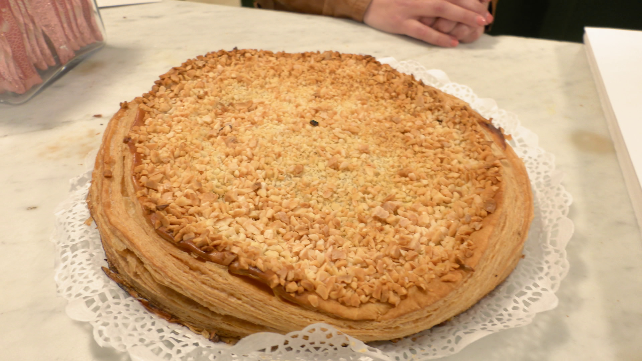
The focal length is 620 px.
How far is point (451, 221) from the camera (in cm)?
39.4
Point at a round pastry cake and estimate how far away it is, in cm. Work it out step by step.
Pixel: (306, 197)
Opposite edges: (91, 187), (531, 209)
Size in the image = sqrt((531 - 91)^2 + (209 - 187)^2) = 441 px
Actual size: about 28.5 cm
Depth = focal length * actual size / size in the image = 620 * 28.5 / 441 = 40.1 cm
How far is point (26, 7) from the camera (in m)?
0.517
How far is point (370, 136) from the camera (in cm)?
45.6
